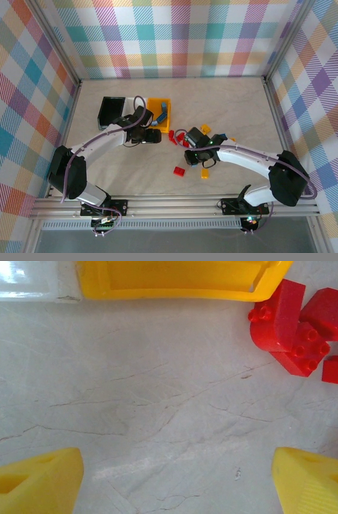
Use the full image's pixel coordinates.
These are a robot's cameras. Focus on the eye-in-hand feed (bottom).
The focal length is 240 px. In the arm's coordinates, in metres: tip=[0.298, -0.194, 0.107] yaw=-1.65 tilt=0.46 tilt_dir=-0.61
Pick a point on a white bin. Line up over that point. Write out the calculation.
White bin: pixel (17, 262)
Going straight down, the gripper lands at: (147, 410)
Error right in the picture: about -0.069 m
Error up in the picture: about 0.087 m
Picture right, in the arm's axes = (cos(yaw), sin(yaw)) = (cos(-1.65), sin(-1.65)) = (-0.079, -0.997)
Picture up, in the arm's axes = (-sin(yaw), cos(yaw)) = (0.997, -0.079)
Move = error right * picture right + error up * picture up = -0.069 * (-0.079, -0.997) + 0.087 * (0.997, -0.079) = (0.092, 0.062) m
New position = tip + move = (0.298, -0.194) + (0.092, 0.062) = (0.390, -0.132) m
Distance to move = sqrt(0.092^2 + 0.062^2) = 0.111 m
Lined up before the move (within 0.02 m)? 0.111 >= 0.02, so no
